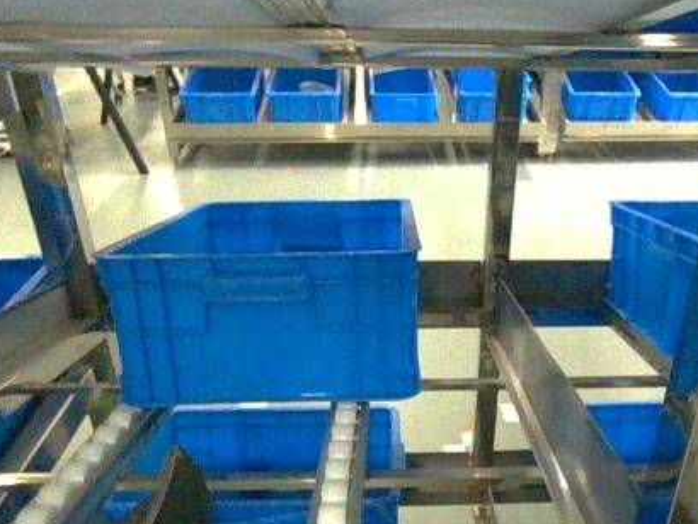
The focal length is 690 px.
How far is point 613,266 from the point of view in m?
1.043

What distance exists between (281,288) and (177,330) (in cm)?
11.5

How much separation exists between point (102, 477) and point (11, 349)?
1.260ft

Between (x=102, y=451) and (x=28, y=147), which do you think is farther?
(x=28, y=147)

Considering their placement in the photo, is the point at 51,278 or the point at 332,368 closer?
the point at 332,368

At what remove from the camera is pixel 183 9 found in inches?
17.15

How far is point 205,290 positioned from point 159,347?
0.081m

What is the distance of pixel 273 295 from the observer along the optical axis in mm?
699

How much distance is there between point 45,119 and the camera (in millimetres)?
1003

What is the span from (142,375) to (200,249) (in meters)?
0.351

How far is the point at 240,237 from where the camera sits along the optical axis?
1.100m

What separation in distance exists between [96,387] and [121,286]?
11.05 inches

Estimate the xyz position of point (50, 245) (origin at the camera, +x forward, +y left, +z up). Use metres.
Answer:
(1.084, 0.435, 0.020)

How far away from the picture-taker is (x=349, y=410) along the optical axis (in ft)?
2.393

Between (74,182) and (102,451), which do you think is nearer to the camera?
(102,451)

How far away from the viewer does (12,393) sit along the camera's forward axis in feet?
2.982

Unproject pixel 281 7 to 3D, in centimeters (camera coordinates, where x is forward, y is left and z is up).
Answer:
(42.0, 3.7, 14.5)

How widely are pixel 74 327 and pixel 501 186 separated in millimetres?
674

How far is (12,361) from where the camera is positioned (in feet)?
3.114

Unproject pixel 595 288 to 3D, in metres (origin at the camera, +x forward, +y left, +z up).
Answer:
(1.093, -0.401, -0.042)

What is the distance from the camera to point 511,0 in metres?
0.373
